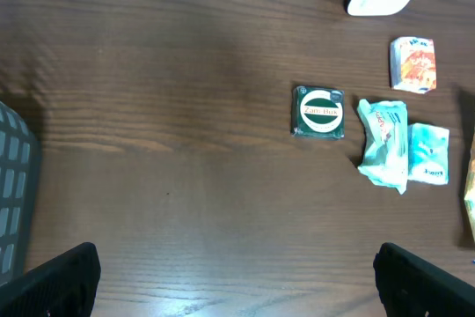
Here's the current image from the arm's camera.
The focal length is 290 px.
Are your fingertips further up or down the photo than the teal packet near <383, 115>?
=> down
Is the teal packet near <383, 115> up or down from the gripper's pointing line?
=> down
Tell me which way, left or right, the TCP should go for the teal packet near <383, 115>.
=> right
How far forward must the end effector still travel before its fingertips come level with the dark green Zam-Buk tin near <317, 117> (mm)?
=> around 278 millimeters
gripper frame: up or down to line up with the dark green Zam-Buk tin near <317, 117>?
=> down
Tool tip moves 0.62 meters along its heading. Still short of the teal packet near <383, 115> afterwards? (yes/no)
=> no
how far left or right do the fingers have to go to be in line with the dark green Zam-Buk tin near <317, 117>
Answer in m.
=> right: 0.10 meters
